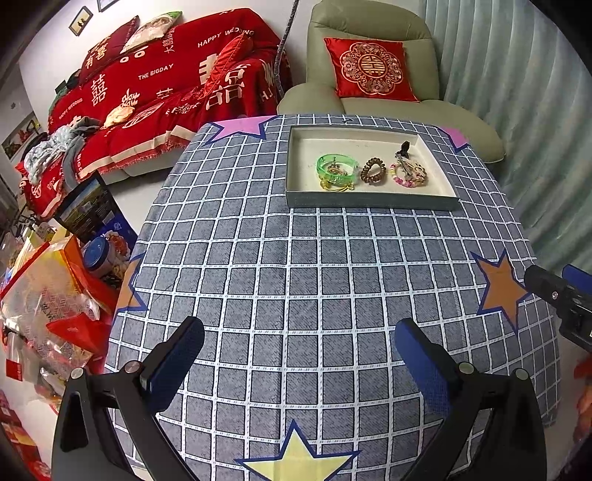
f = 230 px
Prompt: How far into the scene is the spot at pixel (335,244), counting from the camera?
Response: about 31cm

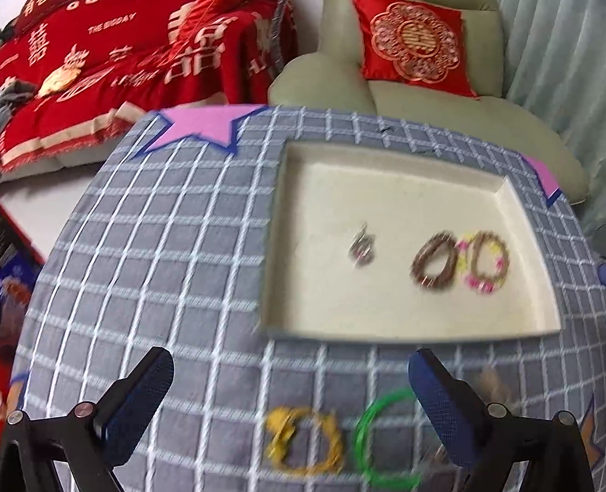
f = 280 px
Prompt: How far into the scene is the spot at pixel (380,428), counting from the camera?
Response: about 17cm

